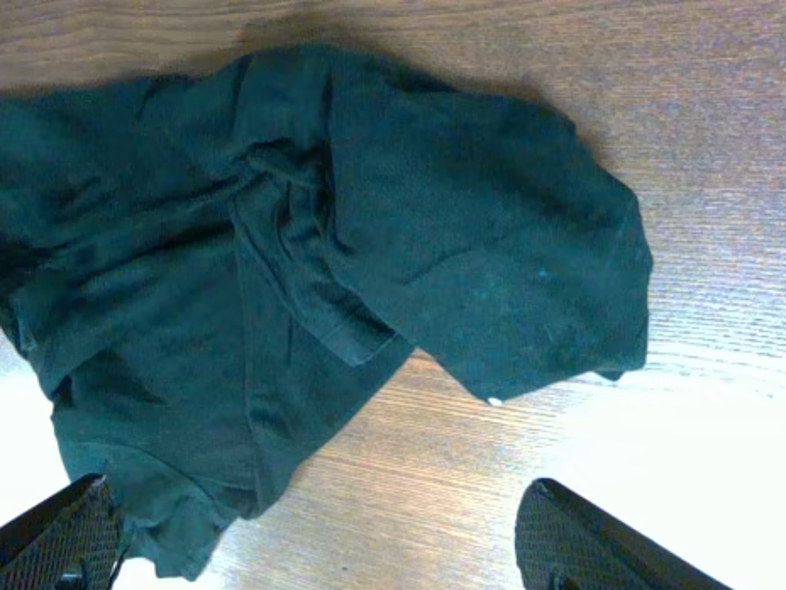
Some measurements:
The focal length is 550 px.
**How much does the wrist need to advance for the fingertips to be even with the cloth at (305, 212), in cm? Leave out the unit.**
20.9

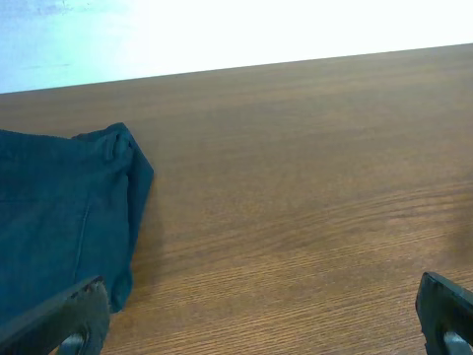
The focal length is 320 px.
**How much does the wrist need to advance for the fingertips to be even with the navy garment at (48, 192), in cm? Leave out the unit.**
18.4

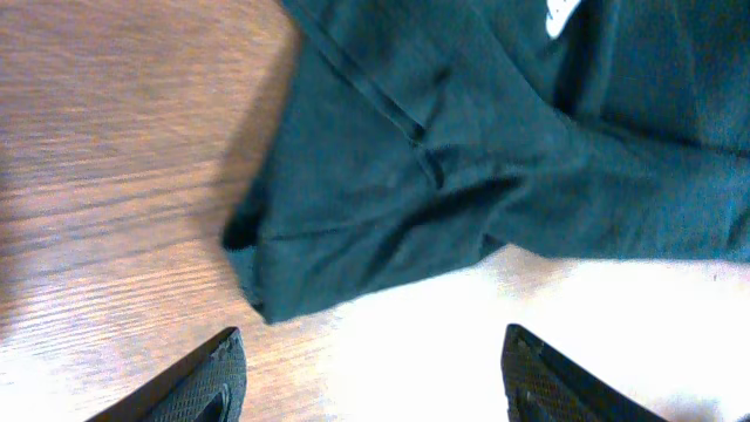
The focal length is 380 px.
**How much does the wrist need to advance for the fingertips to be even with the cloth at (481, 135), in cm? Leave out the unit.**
12.1

